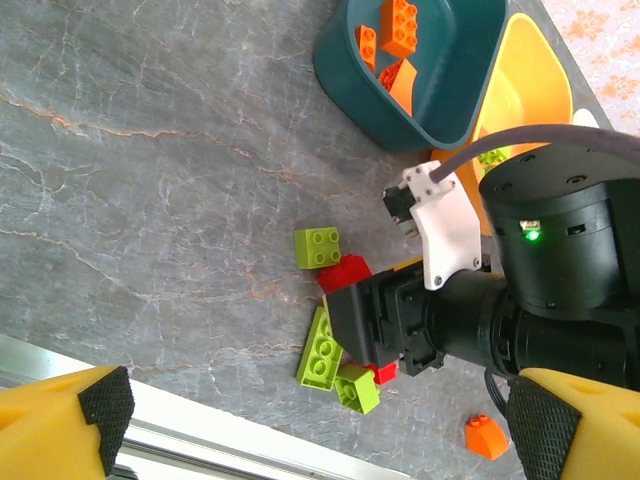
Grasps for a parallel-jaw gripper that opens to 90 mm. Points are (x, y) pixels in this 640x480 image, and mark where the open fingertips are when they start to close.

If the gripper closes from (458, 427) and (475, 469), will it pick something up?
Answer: No

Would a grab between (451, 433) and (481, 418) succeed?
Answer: No

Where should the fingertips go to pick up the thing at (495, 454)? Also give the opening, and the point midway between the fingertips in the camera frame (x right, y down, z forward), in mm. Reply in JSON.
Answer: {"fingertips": [[459, 451], [499, 420]], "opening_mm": 80, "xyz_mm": [190, 223, 448]}

